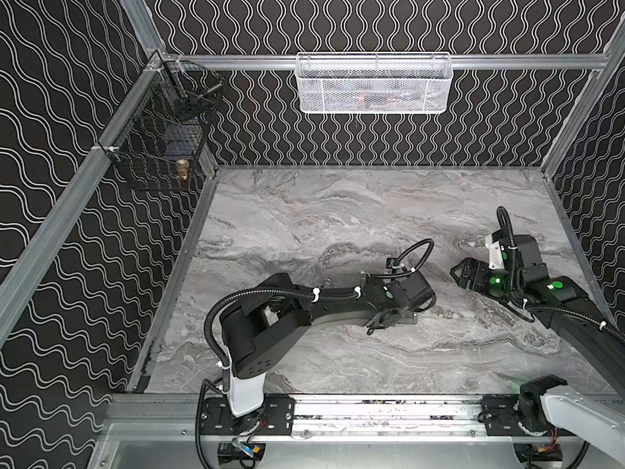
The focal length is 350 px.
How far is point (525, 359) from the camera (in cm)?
84.0
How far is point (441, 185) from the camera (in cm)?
118.0
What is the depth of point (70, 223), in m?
0.620
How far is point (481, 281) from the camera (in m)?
0.737
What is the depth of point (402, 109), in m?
0.924
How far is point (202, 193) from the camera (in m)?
1.217
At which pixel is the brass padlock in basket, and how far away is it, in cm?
(183, 165), 82.8 cm
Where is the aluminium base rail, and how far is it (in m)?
(130, 418), 0.770 m
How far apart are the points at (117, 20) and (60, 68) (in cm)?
24.3
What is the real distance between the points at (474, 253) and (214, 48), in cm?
91.0
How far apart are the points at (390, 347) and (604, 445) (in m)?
0.438
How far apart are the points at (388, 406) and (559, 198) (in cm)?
87.5
